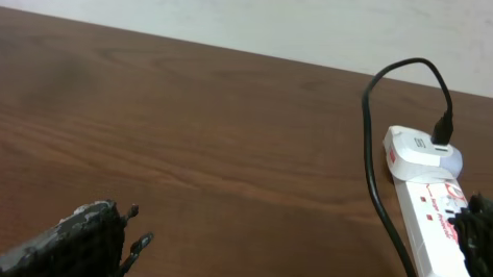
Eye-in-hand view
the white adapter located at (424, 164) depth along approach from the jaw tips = 21.9 cm
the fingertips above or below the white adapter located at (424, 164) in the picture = Below
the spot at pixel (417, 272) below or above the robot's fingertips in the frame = Below
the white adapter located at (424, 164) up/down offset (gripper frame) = Down 12.3 cm
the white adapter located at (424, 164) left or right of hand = Right
